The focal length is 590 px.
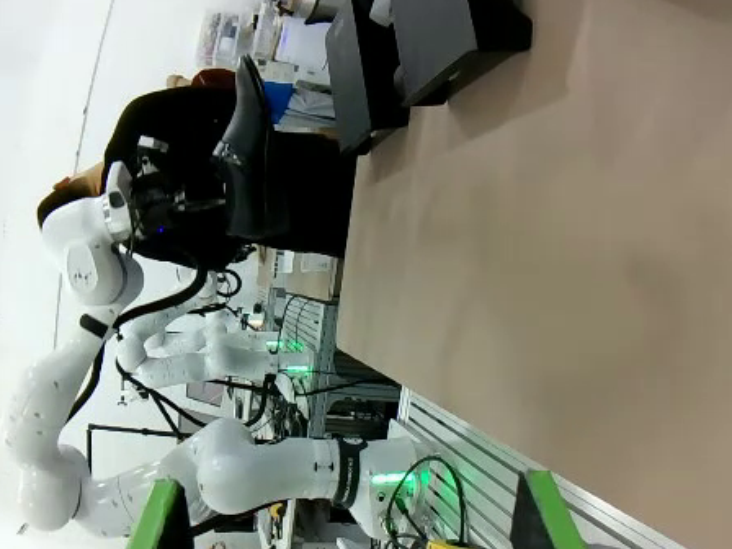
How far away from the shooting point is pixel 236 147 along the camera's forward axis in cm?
82.7

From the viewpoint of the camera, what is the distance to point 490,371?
56.7 cm

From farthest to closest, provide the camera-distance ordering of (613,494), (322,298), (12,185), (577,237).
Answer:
(12,185), (322,298), (577,237), (613,494)

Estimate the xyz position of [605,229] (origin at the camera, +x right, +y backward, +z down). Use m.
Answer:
(0.180, -0.423, -0.036)

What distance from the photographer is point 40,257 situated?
431.5cm

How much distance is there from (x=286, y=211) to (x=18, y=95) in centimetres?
468.4

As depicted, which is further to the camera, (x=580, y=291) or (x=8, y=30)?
(x=8, y=30)

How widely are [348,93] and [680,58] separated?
0.713 meters

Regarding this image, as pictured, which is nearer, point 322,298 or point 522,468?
point 522,468

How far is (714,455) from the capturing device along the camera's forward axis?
0.934 feet

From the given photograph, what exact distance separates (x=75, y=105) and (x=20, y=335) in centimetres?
199.9

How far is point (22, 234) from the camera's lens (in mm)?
4273

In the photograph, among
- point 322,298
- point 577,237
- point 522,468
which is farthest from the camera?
point 322,298

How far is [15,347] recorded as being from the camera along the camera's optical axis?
164.12 inches

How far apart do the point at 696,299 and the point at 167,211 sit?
778 mm

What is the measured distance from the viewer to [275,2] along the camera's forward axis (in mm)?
3885

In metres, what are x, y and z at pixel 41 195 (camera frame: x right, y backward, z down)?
(-2.652, -4.362, -0.700)

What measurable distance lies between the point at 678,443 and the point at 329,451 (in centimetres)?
75.3

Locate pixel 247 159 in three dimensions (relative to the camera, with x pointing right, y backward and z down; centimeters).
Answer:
(-16.8, -83.0, -16.7)

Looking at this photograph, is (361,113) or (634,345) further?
(361,113)

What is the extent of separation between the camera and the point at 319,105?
4.228m

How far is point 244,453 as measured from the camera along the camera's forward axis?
3.057 ft

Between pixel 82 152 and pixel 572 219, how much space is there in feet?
15.992
